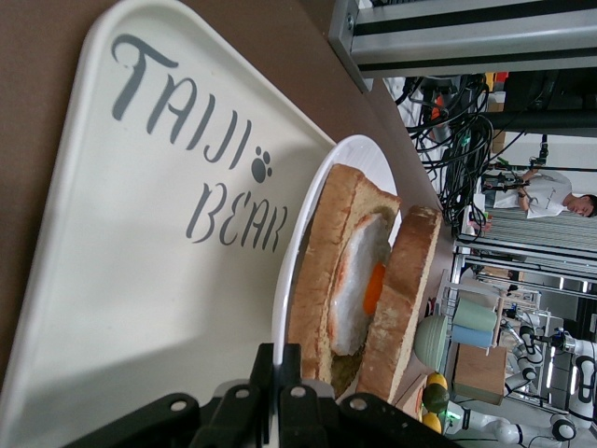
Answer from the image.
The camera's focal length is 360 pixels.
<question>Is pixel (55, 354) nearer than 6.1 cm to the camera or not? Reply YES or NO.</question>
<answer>NO</answer>
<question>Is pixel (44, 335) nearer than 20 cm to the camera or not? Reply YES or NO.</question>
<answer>YES</answer>
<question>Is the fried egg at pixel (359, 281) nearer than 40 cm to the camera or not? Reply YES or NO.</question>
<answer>YES</answer>
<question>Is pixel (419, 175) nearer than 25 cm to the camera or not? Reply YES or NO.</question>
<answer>NO</answer>
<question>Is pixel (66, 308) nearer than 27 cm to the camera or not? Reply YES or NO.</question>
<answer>YES</answer>
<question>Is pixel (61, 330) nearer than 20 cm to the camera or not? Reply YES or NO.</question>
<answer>YES</answer>
